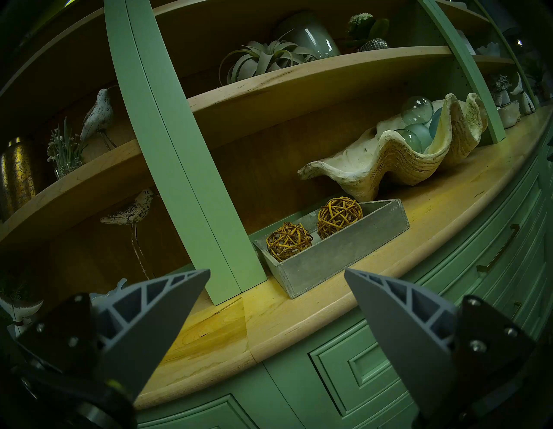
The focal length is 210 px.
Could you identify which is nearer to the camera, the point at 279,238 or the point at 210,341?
the point at 210,341

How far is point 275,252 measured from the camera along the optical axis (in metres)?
0.349

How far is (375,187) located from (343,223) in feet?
0.763

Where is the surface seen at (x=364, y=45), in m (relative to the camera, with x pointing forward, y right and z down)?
(0.520, 0.253, -0.485)

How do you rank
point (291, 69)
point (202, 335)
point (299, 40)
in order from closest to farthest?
point (202, 335) → point (291, 69) → point (299, 40)

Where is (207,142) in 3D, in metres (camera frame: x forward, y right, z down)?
(0.549, -0.183, -0.195)

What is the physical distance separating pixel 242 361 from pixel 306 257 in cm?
13.8

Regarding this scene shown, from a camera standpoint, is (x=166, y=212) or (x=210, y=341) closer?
(x=210, y=341)

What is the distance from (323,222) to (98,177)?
0.405 meters

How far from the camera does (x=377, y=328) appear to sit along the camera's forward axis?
0.267 ft

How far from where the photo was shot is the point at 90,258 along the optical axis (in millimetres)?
555

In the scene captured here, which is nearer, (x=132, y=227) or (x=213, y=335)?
(x=213, y=335)

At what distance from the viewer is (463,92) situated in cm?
55.7

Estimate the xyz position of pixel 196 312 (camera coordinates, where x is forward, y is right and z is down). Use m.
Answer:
(0.356, -0.141, 0.172)

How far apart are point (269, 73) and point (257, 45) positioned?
0.152 metres

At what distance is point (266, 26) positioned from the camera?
515 mm

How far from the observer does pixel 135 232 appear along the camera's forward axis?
0.580 m

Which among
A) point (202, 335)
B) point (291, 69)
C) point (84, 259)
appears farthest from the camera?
point (84, 259)

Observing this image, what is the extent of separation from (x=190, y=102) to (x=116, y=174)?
196 millimetres

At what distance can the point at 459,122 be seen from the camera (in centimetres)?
37.1

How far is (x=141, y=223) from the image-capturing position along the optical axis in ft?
1.932

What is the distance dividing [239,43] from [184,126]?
0.415 metres

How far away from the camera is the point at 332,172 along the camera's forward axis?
462 millimetres
